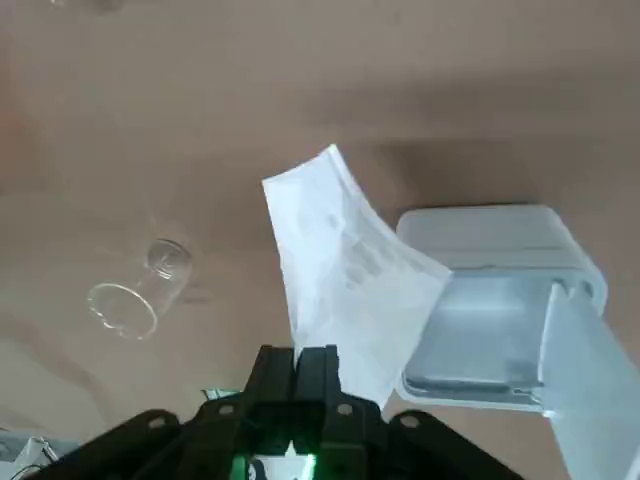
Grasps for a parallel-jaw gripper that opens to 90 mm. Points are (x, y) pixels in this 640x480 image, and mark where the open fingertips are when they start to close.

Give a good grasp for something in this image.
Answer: [[131, 308], [182, 301]]

